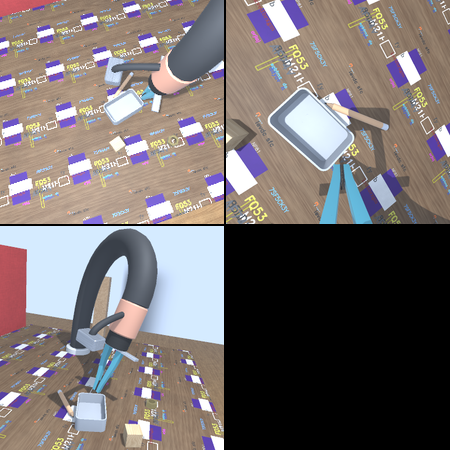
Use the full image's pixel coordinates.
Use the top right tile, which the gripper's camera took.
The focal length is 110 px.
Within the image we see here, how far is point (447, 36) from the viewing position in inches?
8.18

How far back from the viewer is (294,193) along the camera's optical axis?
0.504ft

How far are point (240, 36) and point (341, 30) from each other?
5.63 inches

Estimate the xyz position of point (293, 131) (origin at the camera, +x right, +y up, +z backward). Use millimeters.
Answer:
(-64, -28, -152)

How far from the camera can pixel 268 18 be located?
5.98 inches

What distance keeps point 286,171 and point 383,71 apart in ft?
0.710

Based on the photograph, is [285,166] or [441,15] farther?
[441,15]

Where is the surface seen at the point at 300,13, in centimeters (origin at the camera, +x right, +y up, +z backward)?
(-5.7, 14.7, -16.0)

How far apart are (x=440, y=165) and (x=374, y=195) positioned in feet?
0.457

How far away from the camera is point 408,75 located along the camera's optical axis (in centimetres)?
19.1

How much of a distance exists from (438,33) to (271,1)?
291 mm

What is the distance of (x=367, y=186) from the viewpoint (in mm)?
173

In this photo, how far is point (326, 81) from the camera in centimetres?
16.5

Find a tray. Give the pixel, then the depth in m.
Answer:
(311, 128), 0.157 m

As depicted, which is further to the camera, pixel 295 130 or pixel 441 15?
pixel 441 15

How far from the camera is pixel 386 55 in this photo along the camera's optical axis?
0.602ft

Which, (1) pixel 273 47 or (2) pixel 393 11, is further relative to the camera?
(2) pixel 393 11

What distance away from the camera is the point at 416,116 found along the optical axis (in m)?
0.192

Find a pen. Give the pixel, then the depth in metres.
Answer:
(357,116), 0.162 metres
